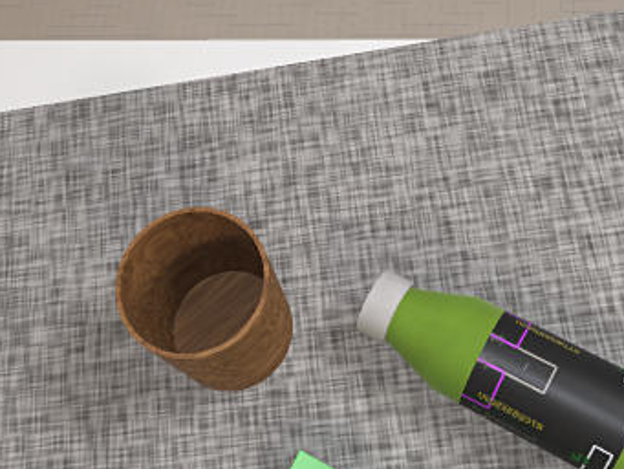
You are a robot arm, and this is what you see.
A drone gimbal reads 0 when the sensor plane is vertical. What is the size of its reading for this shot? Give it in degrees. 68
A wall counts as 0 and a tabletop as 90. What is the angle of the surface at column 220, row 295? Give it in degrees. 90
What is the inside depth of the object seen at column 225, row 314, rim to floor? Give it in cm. 7.1
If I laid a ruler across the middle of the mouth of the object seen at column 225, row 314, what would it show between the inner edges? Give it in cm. 5.9
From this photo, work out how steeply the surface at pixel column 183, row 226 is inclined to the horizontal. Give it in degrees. 88
